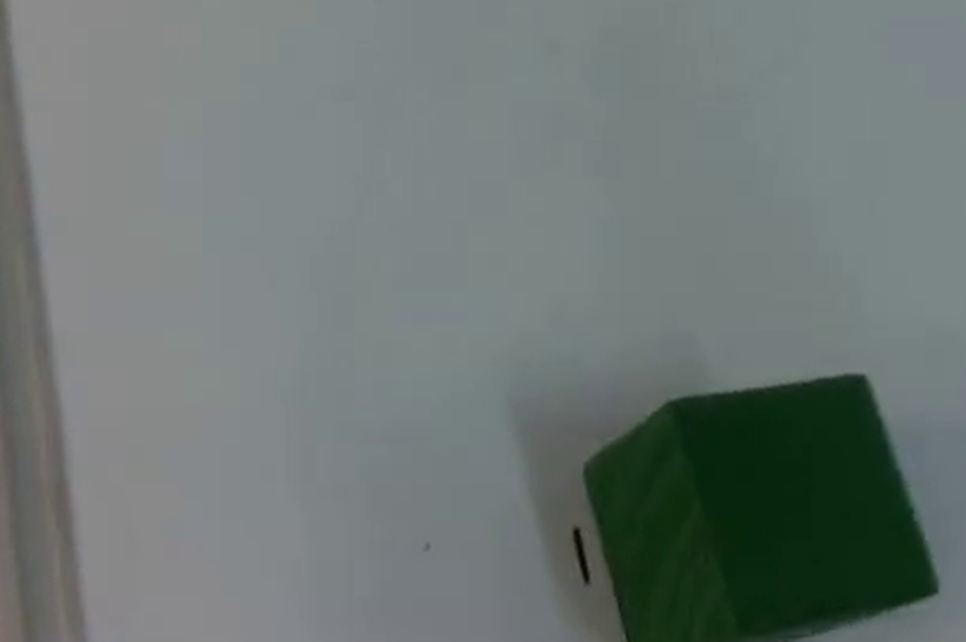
Does the green cube have a width larger than 0.15 m?
Answer:
No.
Based on this photo, what's the distance between the whiteboard at (441, 110) and the green cube at (753, 514) (metres)?
Answer:
Around 0.13 m.
Depth to the green cube, please. (Unit: metres)
Answer:
About 0.29 m.
What's the distance from my viewpoint to the whiteboard (metres)?
Answer:
Looks like 0.36 m.
